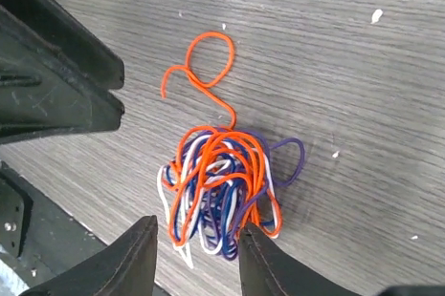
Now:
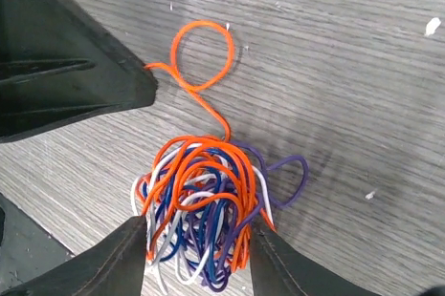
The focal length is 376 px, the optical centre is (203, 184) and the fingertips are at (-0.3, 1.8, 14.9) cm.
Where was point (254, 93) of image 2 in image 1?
[245, 78]
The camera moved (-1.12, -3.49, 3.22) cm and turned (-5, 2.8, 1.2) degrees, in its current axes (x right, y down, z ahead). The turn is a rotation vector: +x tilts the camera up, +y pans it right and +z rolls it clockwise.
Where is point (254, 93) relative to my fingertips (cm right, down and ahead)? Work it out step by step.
In image 1: (245, 78)
Lens distortion: small
With the camera's turn undone = (245, 78) rotated by (5, -2.8, -1.2) degrees = (225, 41)
Parallax in y = 41 − 93 = -52 px
Pixels from centre = 41 − 184 = -143 px
Depth = (focal length × move down − pixels from centre × move ahead) / parallax = (376 × (-3.49) − (-143) × 3.22) / (-52) = (-1312.24 − (-460.46)) / (-52) = -851.78 / (-52) = 16.4 cm
Right of the camera = (x − centre x) × depth / focal length = (254 − 203) × 16.4 / 376 = 2.2 cm
Down from the camera = (y − centre y) × depth / focal length = (93 − 184) × 16.4 / 376 = -4.0 cm
Offset = (right, down, depth) − fingertips = (2.2, -4.0, 16.4) − (-0.3, 1.8, 14.9) = (2.5, -5.8, 1.5) cm
Between the fingers? no
